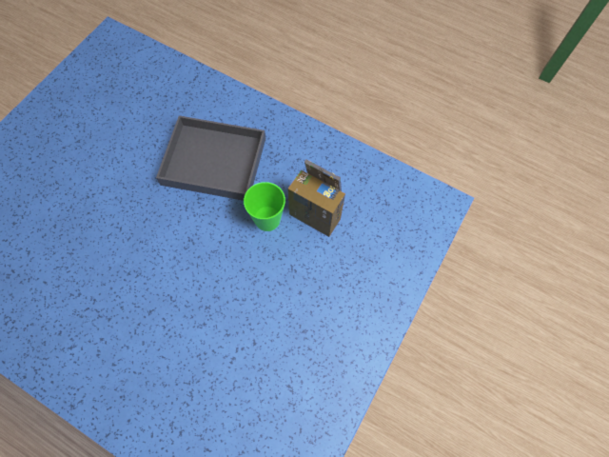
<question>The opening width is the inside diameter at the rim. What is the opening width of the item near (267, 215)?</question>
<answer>approximately 6.5 centimeters</answer>
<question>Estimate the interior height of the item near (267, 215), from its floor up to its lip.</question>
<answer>approximately 7.2 centimeters</answer>
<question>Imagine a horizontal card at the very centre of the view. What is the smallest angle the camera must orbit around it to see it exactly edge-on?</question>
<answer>approximately 67 deg</answer>
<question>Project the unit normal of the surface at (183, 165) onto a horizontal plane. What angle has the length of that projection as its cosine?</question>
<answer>approximately 90 deg</answer>
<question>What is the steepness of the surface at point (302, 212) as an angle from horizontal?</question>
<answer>approximately 90 deg</answer>
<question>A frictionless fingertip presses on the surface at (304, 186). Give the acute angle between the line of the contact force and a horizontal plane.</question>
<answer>approximately 90 deg</answer>
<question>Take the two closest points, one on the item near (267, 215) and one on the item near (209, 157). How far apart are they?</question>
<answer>approximately 2.4 centimeters</answer>
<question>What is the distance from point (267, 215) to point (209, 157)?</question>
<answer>approximately 17.1 centimeters</answer>
